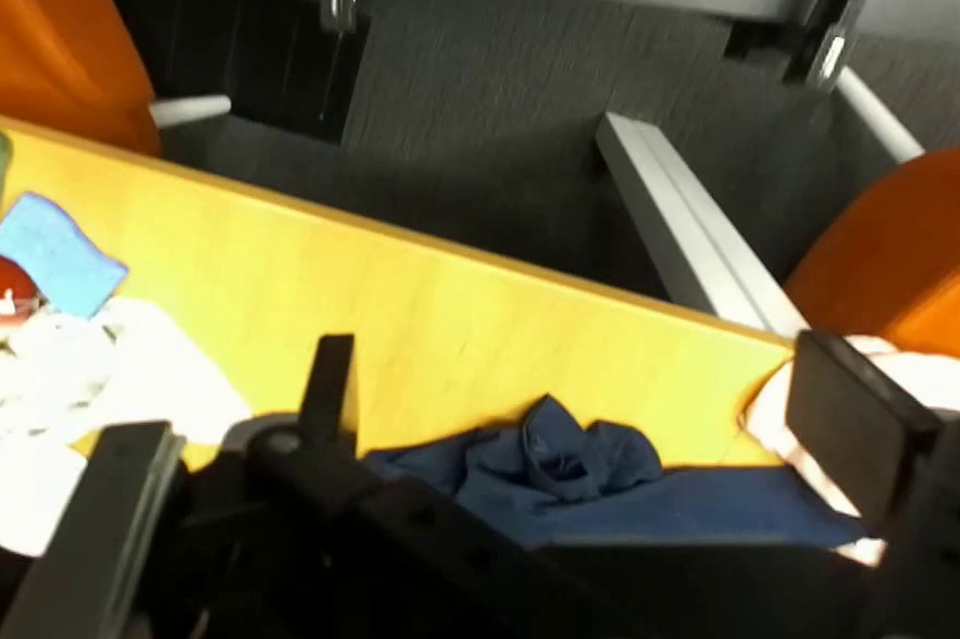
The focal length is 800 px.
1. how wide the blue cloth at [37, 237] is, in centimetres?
6.1
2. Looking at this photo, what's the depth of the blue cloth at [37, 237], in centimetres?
68.9
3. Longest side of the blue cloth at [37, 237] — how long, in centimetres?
10.7
